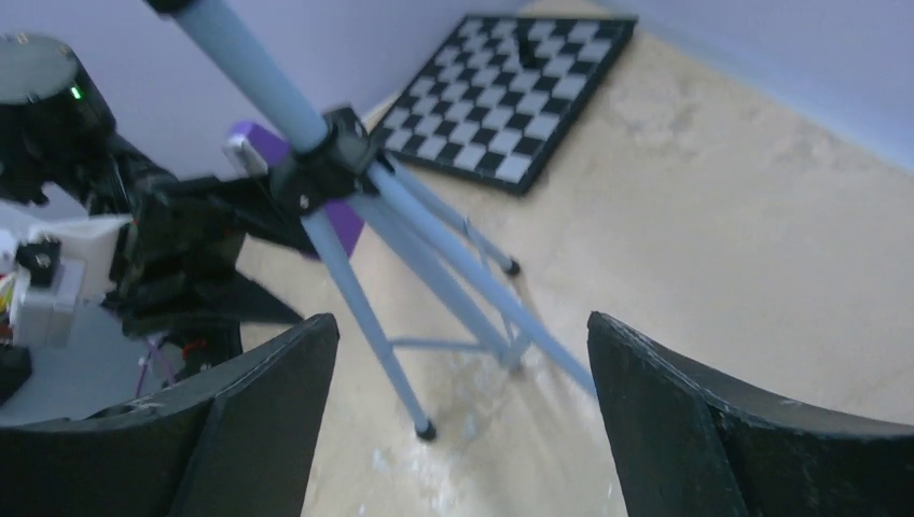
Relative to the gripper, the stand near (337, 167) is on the left.
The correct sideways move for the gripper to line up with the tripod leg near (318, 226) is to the left.
